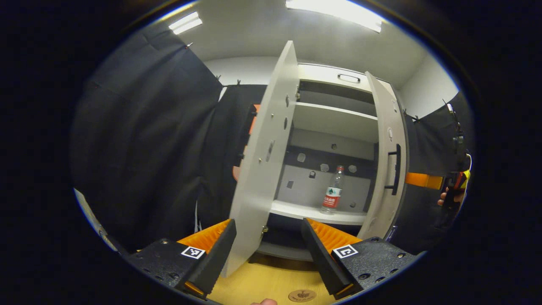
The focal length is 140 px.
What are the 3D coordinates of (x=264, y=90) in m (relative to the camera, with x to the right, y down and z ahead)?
(-0.052, -0.655, 1.092)

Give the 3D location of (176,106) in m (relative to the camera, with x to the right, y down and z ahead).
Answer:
(-0.581, -0.337, 0.646)

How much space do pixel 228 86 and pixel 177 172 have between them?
3.493ft

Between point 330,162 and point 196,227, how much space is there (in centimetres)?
108.2

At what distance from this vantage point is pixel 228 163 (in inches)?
38.34

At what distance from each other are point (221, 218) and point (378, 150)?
116.7 centimetres

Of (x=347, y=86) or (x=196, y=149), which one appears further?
(x=196, y=149)

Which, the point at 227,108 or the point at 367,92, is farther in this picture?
the point at 227,108

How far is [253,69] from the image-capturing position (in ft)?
5.721

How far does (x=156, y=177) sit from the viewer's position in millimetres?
549

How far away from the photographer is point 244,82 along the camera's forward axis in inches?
48.96

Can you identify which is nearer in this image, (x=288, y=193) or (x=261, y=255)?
(x=261, y=255)

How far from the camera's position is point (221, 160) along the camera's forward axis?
0.983 meters

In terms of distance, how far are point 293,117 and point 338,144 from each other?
0.980ft

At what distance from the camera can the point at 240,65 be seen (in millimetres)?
1803

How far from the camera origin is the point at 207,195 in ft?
2.957

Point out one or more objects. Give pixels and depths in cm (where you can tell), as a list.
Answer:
- open cabinet (334, 123): 54.9 cm
- wooden counter (271, 284)

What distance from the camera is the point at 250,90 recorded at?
1126 millimetres
